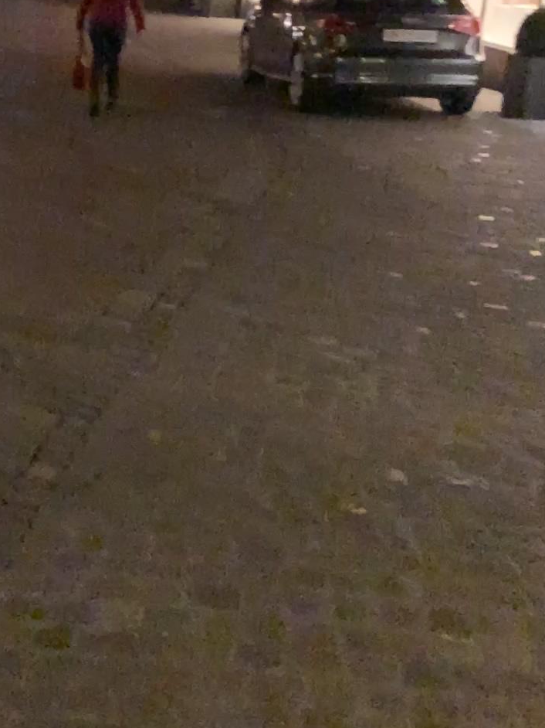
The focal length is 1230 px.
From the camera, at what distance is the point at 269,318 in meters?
4.76

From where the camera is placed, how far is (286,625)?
8.60 feet

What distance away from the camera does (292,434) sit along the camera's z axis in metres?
3.63

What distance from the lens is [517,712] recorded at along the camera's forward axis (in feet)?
7.83

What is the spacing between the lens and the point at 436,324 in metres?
4.84

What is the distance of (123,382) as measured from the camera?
13.0ft

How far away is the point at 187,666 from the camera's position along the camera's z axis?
246cm

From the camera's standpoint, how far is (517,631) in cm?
266

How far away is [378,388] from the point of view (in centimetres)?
408
